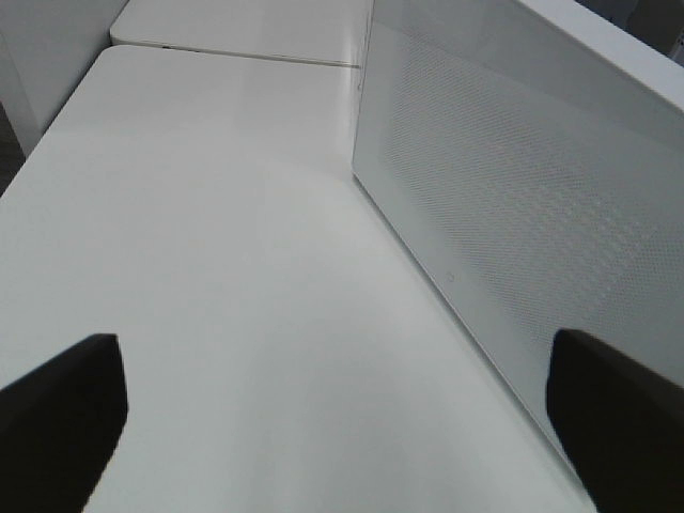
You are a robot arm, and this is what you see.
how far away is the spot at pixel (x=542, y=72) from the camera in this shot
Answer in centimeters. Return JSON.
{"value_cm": 28.4}
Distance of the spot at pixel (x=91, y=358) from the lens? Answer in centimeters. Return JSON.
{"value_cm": 10.4}
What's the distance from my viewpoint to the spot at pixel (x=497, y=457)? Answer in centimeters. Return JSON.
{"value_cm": 36.0}
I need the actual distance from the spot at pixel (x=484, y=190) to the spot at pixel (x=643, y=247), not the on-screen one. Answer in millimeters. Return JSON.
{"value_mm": 116}
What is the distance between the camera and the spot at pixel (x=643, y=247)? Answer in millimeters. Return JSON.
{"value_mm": 258}
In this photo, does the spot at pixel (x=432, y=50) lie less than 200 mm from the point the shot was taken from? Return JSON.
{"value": false}
